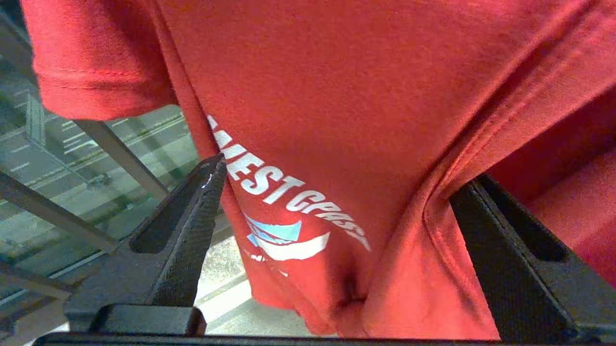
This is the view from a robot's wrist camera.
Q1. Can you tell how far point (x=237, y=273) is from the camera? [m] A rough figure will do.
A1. 0.64 m

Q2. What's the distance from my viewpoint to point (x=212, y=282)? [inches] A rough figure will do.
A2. 25 in

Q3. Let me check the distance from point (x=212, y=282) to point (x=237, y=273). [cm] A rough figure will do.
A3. 5 cm

